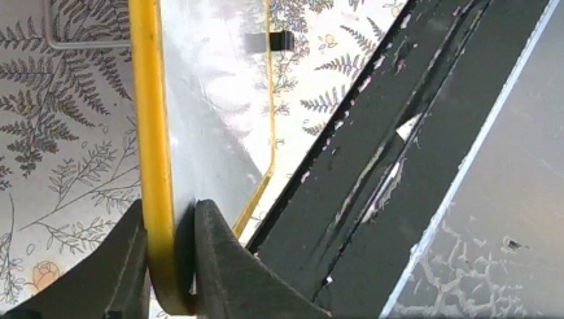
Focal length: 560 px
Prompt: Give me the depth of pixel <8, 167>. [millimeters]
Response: Estimated at 308 millimeters.

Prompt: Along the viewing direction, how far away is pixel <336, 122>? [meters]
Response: Close to 0.440 meters.

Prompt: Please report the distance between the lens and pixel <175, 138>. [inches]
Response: 4.8 inches.

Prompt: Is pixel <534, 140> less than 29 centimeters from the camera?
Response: no

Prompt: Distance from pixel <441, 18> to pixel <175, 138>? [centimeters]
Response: It comes to 42.5 centimeters.

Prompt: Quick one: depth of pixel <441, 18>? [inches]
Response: Pixel <441, 18> sits about 19.7 inches away.

